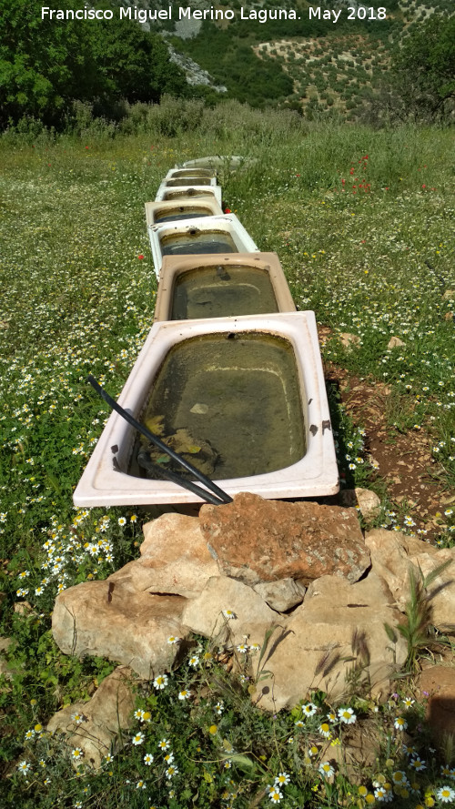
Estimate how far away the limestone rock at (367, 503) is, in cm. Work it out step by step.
Opposite edges: (366, 488), (366, 518)
Actual span ≈ 14.6 cm
Span in the image = 518 - 488 = 30 px
Focal length ≈ 510 px
Distance from the camera = focal length × actual span / span in the image = 510 × 14.6 / 30 = 248.2 cm
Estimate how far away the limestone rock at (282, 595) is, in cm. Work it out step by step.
Opposite edges: (259, 595), (305, 587)
Actual span ≈ 17.6 cm
Span in the image = √((305 - 259)² + (595 - 587)²) = 47 px
Distance from the camera = focal length × actual span / span in the image = 510 × 17.6 / 47 = 191.0 cm
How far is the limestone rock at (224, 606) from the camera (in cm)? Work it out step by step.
Opposite edges: (195, 598), (261, 644)
Actual span ≈ 28.6 cm
Span in the image = √((261 - 195)² + (644 - 598)²) = 80 px
Distance from the camera = focal length × actual span / span in the image = 510 × 28.6 / 80 = 182.3 cm
